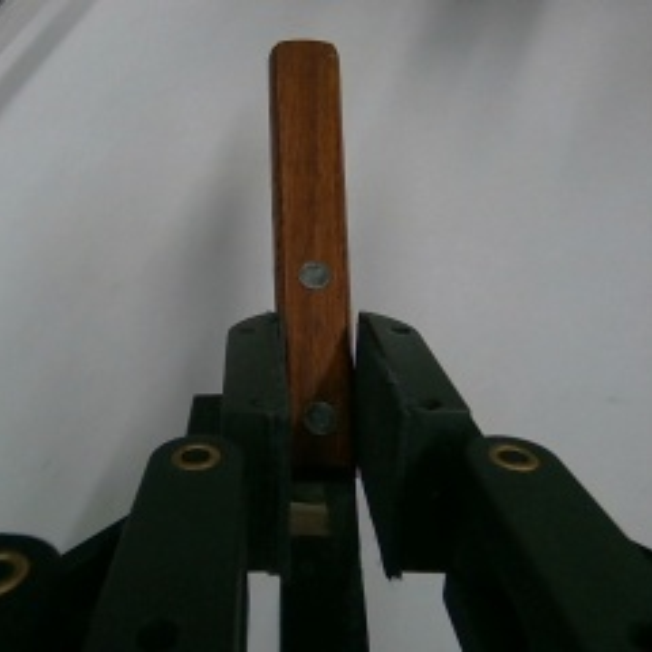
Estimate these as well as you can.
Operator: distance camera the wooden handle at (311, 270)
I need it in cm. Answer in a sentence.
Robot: The wooden handle at (311, 270) is at a depth of 9.8 cm.
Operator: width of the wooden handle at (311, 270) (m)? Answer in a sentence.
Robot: To grasp the wooden handle at (311, 270), the gripper must open about 0.012 m.
